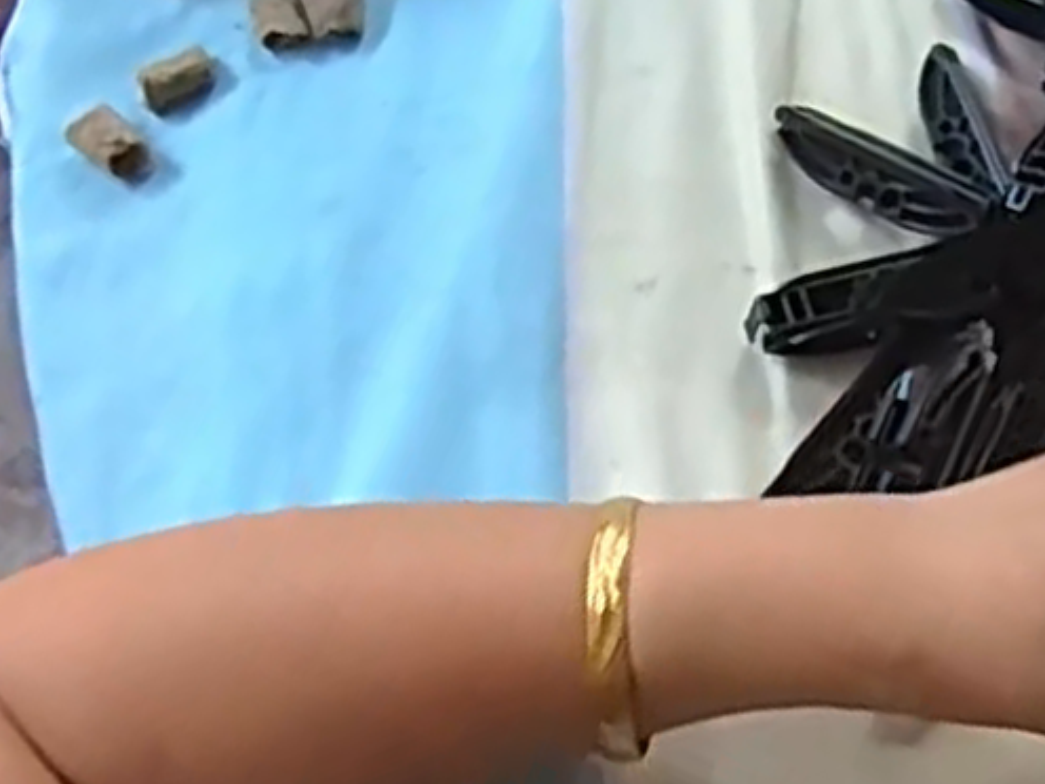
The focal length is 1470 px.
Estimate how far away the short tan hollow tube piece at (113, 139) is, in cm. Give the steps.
Edges: (72, 120), (148, 174)
Real span ~ 2.9 cm
Apparent span = sqrt((148 - 72)**2 + (174 - 120)**2) = 93 px
Depth = focal length * real span / apparent span = 1470 * 2.9 / 93 = 45.8 cm
